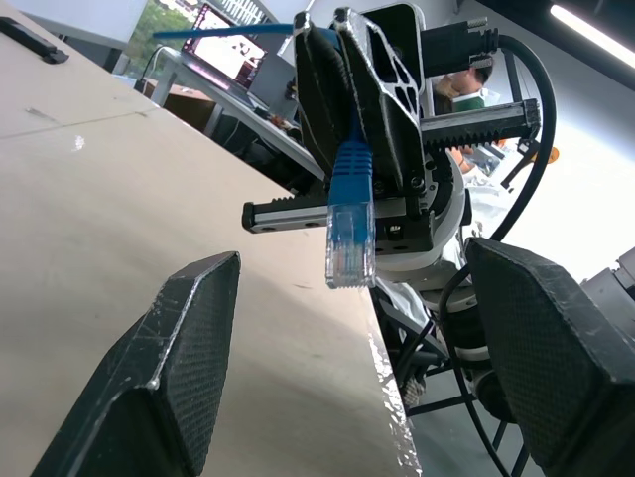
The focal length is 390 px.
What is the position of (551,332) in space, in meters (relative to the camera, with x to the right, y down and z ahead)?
(0.040, 0.016, 0.066)

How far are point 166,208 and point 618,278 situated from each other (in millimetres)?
347

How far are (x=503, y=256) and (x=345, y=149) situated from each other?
0.159 feet

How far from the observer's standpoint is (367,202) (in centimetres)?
9.5

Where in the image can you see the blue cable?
(349, 213)

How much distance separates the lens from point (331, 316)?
15.18 inches

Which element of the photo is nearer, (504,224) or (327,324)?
(504,224)

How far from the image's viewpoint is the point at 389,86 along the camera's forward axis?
10.3 centimetres

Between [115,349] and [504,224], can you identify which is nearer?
[115,349]

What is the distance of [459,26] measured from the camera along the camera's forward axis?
0.508 feet

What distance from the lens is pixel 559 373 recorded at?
6.4cm

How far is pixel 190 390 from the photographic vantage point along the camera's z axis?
6.7 centimetres

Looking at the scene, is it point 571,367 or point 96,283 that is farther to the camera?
point 96,283

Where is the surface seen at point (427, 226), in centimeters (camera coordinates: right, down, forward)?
(3.7, -0.4, 13.3)

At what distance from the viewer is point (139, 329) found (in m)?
0.065

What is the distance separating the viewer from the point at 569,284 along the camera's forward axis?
70mm

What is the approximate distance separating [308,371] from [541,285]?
0.240 meters

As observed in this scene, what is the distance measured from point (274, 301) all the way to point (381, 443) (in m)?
0.139
